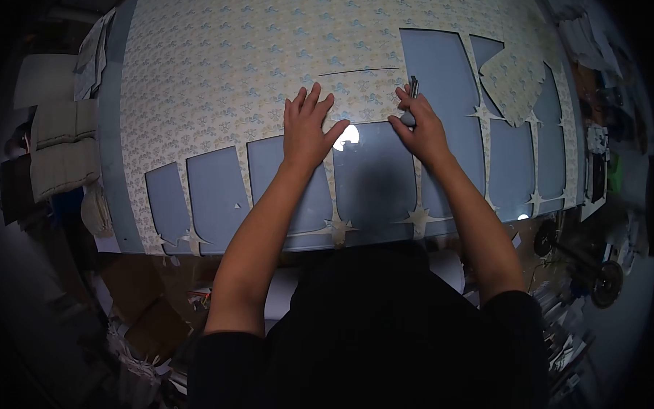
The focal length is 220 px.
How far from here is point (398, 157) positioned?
1.482 feet

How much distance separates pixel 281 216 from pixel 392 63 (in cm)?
37.8

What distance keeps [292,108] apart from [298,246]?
0.975 feet

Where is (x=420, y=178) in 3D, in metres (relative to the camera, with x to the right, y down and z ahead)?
(0.197, -0.054, 0.439)

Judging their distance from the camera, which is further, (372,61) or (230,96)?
(230,96)

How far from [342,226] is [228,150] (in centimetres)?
30.5

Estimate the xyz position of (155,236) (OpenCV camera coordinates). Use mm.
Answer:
(-527, 99, 532)

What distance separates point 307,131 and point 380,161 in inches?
6.37

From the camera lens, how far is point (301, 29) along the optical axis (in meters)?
0.375

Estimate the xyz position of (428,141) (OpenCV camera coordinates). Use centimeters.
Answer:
(18.4, -11.5, 36.5)

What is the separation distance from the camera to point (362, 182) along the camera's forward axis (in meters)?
0.449

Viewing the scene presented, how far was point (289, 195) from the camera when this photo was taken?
368mm

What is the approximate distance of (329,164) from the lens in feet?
1.474

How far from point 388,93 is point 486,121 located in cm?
24.2

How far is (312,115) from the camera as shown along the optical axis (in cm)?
38.6

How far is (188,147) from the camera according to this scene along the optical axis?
0.462 metres

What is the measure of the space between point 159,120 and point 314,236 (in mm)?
524

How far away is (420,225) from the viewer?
0.454 metres

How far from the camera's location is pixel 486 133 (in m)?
0.395
